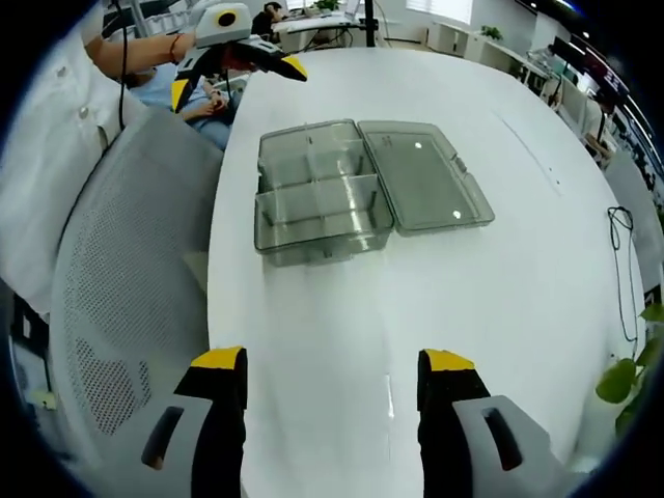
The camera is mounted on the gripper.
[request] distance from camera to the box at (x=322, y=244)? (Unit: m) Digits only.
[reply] 0.174
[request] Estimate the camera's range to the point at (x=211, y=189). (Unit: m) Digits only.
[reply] 0.286
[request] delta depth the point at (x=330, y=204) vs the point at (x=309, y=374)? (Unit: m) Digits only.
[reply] 0.059
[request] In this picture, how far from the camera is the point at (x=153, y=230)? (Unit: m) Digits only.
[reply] 0.198
